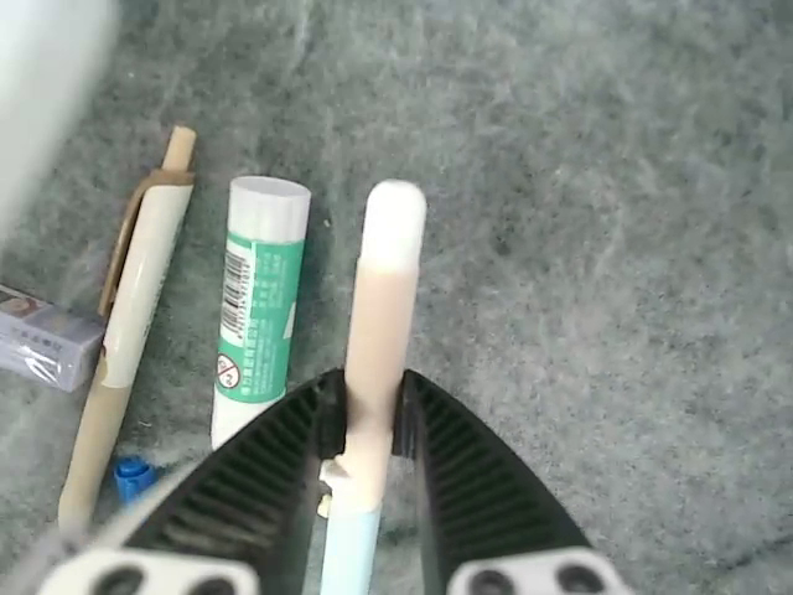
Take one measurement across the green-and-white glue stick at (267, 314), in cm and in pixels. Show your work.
Real span ≈ 1.9 cm
Opposite edges: (221, 311), (294, 316)
Span in pixels = sqrt((294 - 221)^2 + (316 - 311)^2) = 73 px
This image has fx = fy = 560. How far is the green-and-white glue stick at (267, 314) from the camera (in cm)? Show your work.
Distance = focal length * real span / span in pixels = 560 * 1.9 / 73 = 14.6 cm
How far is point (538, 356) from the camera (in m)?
0.168
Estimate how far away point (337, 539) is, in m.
0.139
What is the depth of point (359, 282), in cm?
12.1
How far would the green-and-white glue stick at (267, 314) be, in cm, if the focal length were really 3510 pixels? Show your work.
Distance = focal length * real span / span in pixels = 3510 * 1.9 / 73 = 91.4 cm
